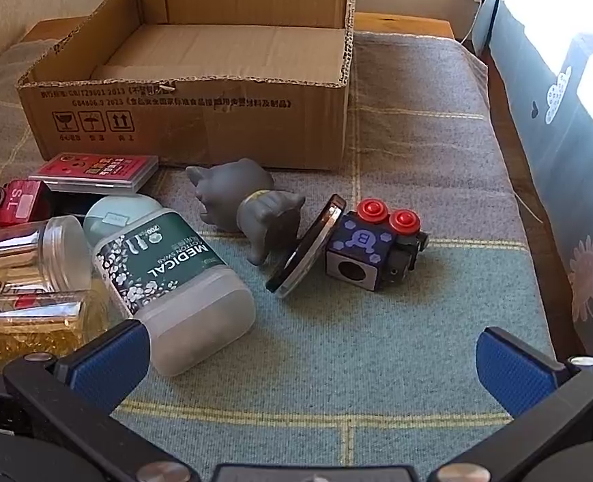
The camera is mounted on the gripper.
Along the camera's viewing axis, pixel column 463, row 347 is 0.28 meters out.
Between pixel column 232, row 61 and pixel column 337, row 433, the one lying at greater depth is pixel column 232, row 61.
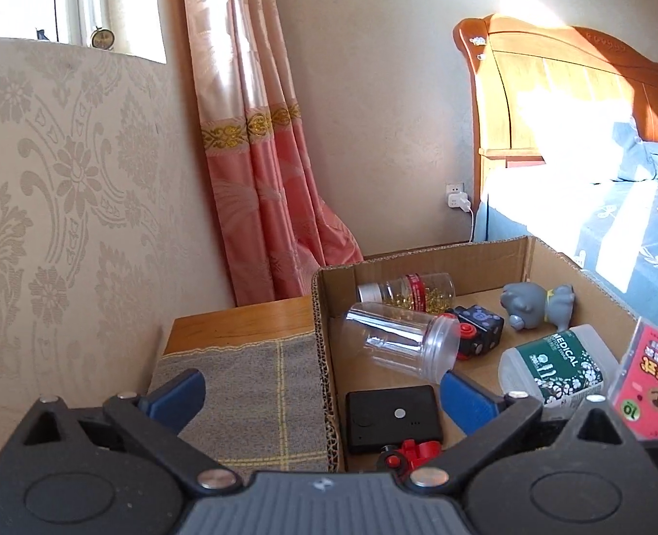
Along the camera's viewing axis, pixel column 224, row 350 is 0.37 meters out.
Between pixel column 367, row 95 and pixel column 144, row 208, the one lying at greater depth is pixel column 367, row 95.
